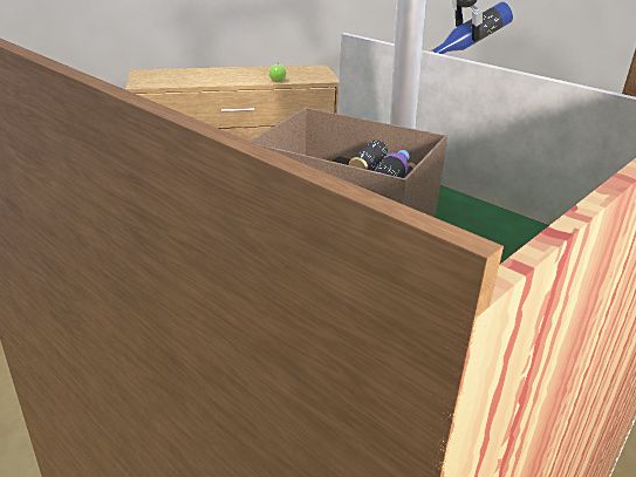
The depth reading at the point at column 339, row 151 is 5.4 feet.
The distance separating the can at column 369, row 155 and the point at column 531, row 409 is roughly 3.1 feet.
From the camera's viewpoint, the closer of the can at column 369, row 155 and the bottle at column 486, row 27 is the can.
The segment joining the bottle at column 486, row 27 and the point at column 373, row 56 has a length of 1.5 feet.
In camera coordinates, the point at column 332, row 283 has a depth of 1.5 feet.
